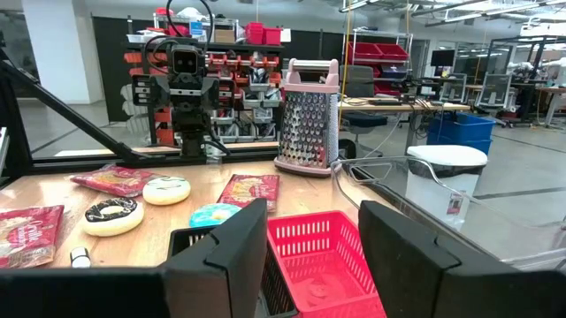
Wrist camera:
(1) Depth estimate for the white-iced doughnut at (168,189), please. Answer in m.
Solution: 0.515 m.
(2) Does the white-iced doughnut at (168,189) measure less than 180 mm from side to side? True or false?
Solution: True.
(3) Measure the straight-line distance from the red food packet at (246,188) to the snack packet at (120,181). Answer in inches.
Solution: 9.8 in.
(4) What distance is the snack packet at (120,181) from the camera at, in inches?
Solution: 22.3 in.
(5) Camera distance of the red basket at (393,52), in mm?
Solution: 4590 mm.
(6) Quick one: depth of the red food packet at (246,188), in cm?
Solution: 58.3 cm.
